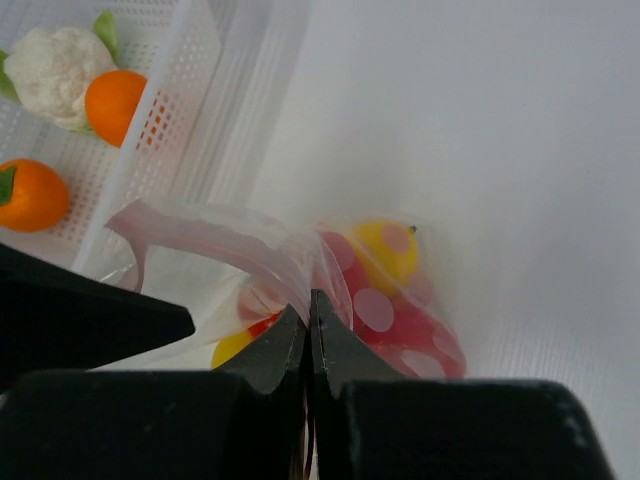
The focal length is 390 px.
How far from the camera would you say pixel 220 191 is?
1.315ft

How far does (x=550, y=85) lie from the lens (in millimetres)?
327

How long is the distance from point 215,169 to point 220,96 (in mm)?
85

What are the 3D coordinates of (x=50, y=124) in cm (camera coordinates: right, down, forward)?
(-33.3, -14.7, 47.8)

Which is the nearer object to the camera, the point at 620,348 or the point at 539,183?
the point at 620,348

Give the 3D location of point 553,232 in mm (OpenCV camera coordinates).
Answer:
(182, -8, 302)

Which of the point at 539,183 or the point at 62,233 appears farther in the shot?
the point at 62,233

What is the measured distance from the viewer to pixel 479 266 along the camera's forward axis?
1.026 ft

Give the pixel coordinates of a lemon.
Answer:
(385, 249)

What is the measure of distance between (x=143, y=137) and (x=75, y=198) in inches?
7.20

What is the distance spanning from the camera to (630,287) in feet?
0.917

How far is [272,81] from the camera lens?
41.1 centimetres

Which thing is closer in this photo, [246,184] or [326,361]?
[326,361]

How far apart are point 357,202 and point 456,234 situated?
9.0 centimetres

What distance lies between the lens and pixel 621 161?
11.76 inches

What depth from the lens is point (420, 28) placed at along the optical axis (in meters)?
0.374

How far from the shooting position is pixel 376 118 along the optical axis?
1.203 ft

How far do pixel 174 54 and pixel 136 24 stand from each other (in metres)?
0.192
